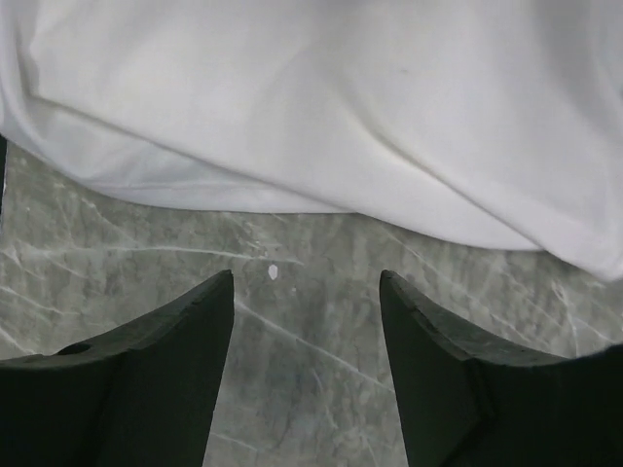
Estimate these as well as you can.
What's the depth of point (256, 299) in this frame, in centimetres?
roughly 20.6 cm
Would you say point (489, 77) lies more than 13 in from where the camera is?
no
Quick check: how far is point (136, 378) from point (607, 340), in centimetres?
roughly 28.4 cm
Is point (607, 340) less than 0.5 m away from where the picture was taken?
yes
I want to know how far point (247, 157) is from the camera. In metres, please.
roughly 0.187 m
